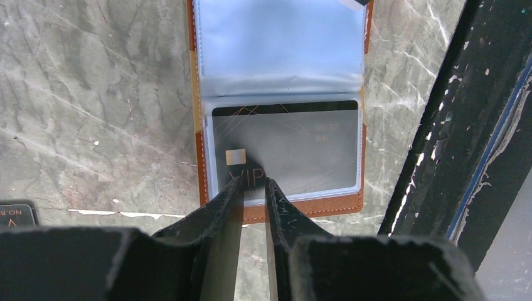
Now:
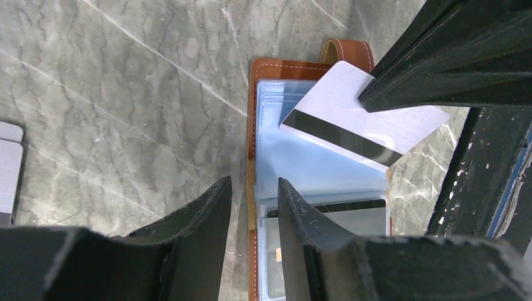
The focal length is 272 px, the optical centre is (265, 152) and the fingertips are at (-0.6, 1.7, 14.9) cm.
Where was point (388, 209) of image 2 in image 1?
[361, 112]
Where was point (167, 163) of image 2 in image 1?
[96, 55]
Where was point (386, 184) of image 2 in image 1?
[357, 84]
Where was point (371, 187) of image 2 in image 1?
[339, 86]
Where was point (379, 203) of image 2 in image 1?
[350, 105]
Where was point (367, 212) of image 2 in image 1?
[334, 114]
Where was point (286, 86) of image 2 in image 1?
out of view
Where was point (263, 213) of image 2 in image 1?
[209, 111]
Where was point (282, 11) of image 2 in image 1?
out of view
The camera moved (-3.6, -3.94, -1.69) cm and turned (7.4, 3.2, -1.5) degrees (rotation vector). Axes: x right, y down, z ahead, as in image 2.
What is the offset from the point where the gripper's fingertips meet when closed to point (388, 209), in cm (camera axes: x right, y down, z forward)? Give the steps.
Same point in image 1: (361, 112)
Lens distortion: small
With the camera's turn undone = (361, 112) rotated by (-7.4, -3.2, 1.5) degrees = (344, 150)
Shift in y = 150 - 209 = -59 px
Pixels from centre = 150 - 152 = -2 px
Depth = (focal length * move down - pixels from centre * move ahead) / shift = (272 * (-3.94) - (-2) * (-1.69)) / (-59) = (-1071.68 - 3.38) / (-59) = -1075.06 / (-59) = 18.2 cm
Right of the camera = (x - centre x) * depth / focal length = (388 - 265) * 18.2 / 272 = 8.2 cm
Down from the camera = (y - centre y) * depth / focal length = (209 - 152) * 18.2 / 272 = 3.8 cm
From the fingertips = (right, down, depth) - fingertips = (8.2, 3.8, 18.2) - (-0.6, 1.7, 14.9) = (8.8, 2.1, 3.3) cm
Between the fingers? no
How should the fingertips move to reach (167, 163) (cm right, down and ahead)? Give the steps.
Same point in image 1: (96, 55)
Lens distortion: small
With the camera's turn undone = (96, 55) rotated by (-7.4, -3.2, 1.5) degrees = (83, 86)
Shift in x = 83 - 167 = -84 px
Pixels from centre = 83 - 265 = -182 px
Depth = (focal length * move right - pixels from centre * move ahead) / shift = (272 * (-3.6) - (-182) * (-1.69)) / (-84) = (-979.2 - 307.58) / (-84) = -1286.78 / (-84) = 15.3 cm
Right of the camera = (x - centre x) * depth / focal length = (167 - 265) * 15.3 / 272 = -5.5 cm
Down from the camera = (y - centre y) * depth / focal length = (163 - 152) * 15.3 / 272 = 0.6 cm
From the fingertips = (right, down, depth) - fingertips = (-5.5, 0.6, 15.3) - (-0.6, 1.7, 14.9) = (-4.9, -1.1, 0.4) cm
Between the fingers? maybe
